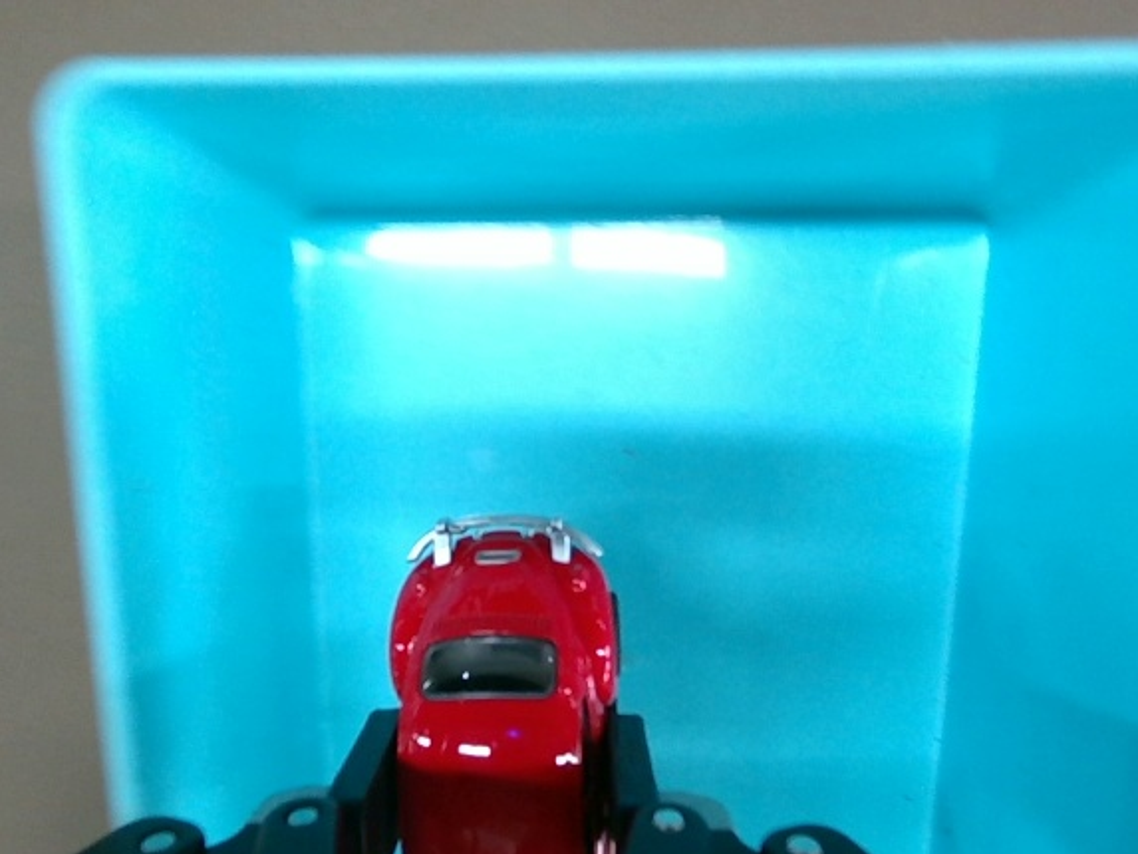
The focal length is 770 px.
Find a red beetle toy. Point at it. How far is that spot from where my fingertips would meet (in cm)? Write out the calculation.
Where the fingertips would meet: at (510, 759), depth ≈ 16.4 cm
Red beetle toy: at (499, 745), depth ≈ 12.8 cm
Ahead = object depth - fingertip depth = 12.8 - 16.4 = -3.6 cm
Right of the fingertips ≈ 0.1 cm
Down from the fingertips ≈ -1.5 cm
Distance = sqrt(ahead^2 + right^2 + down^2) = sqrt((-3.6)^2 + 0.1^2 + (-1.5)^2) = 3.9 cm
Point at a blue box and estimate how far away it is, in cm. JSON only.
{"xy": [181, 457], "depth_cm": 19.2}
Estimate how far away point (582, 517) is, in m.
0.257
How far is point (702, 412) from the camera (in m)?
0.250
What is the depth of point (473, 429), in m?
0.254
